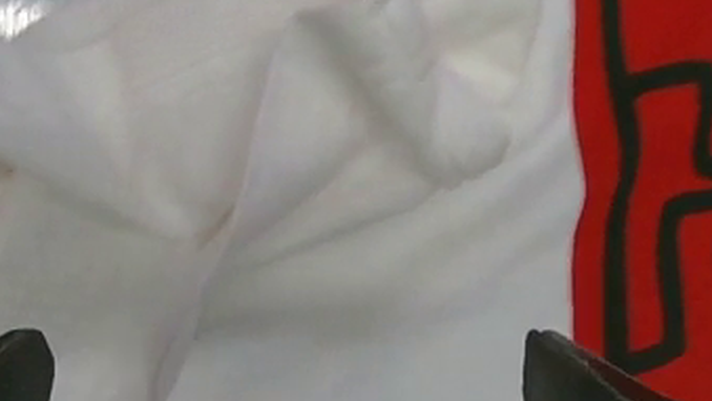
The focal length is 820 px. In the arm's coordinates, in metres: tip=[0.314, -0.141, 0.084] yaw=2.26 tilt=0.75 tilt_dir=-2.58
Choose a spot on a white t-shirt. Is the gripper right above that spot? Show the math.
White t-shirt: pixel (269, 183)
Going straight down, the gripper lands at: (261, 272)
Gap right in the picture ≈ 0.002 m
Gap up in the picture ≈ 0.024 m
Picture right, in the arm's axes = (cos(yaw), sin(yaw)) = (cos(2.26), sin(2.26)) = (-0.636, 0.772)
Picture up, in the arm's axes = (-sin(yaw), cos(yaw)) = (-0.772, -0.636)
Move = gap right * picture right + gap up * picture up = 0.002 * (-0.636, 0.772) + 0.024 * (-0.772, -0.636) = (-0.020, -0.014) m
New position = tip + move = (0.314, -0.141) + (-0.020, -0.014) = (0.294, -0.155) m
Distance to move = sqrt((-0.020)^2 + (-0.014)^2) = 0.024 m
Lined up (within 0.02 m)? 0.024 >= 0.02, so no
